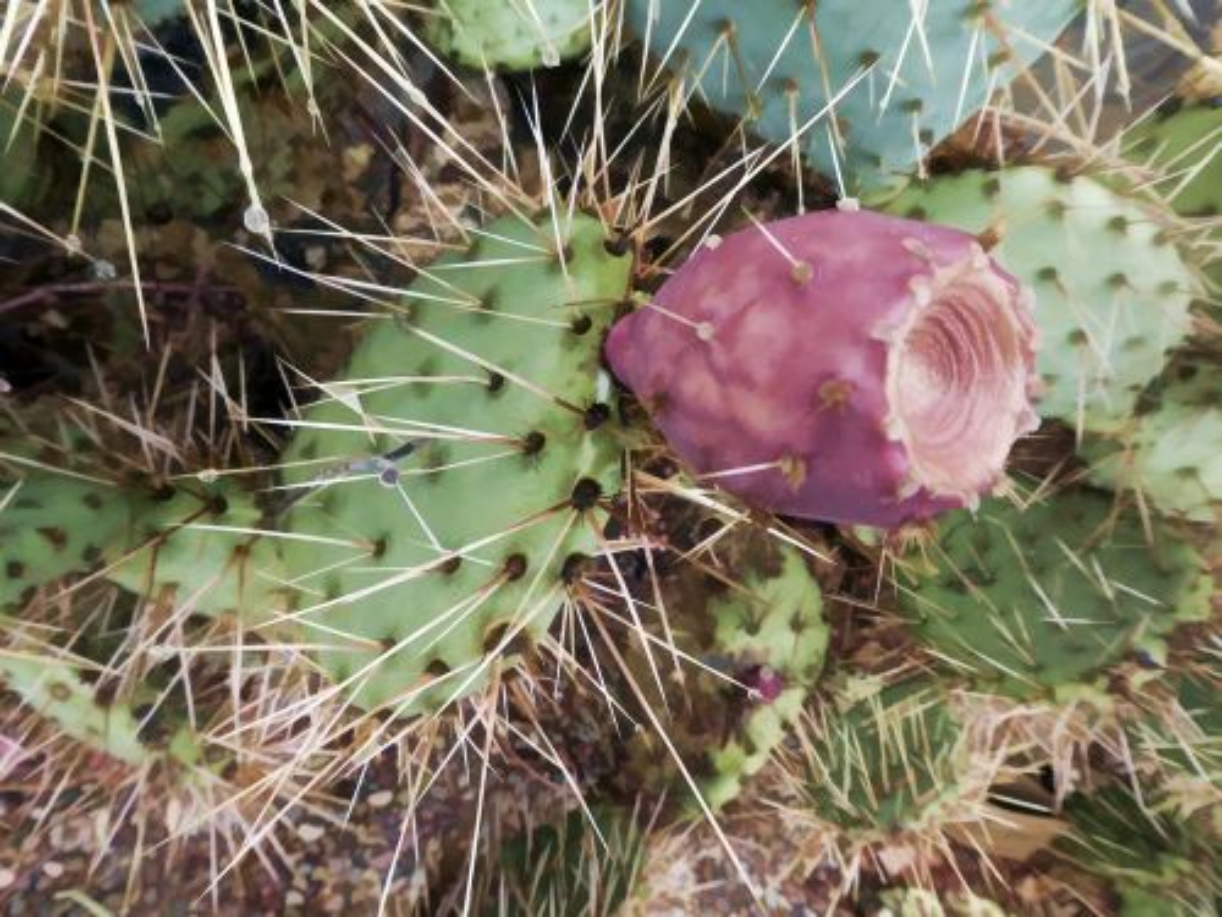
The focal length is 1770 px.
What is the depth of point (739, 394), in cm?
27.4
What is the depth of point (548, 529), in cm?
32.3
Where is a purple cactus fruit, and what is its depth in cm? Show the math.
Position in the image: (837, 368)
Opposite edges: (607, 353), (1032, 377)
Apparent size = √((1032 − 607)² + (377 − 353)²) = 426 px
Real size ≈ 6.5 cm
Depth = focal length × real size / apparent size = 1770 × 6.5 / 426 = 27.0 cm
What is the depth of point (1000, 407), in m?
0.274
